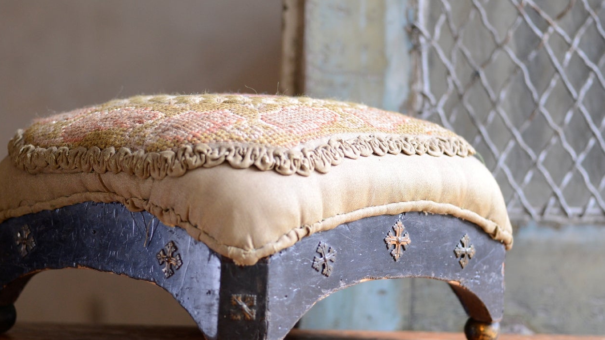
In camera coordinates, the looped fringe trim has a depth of 677 millimetres.
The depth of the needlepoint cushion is 676 millimetres.
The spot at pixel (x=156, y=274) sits 711 millimetres from the camera.
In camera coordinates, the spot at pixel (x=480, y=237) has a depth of 811 millimetres.
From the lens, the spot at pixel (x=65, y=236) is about 770 millimetres away.
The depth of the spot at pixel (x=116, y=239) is 735 millimetres.
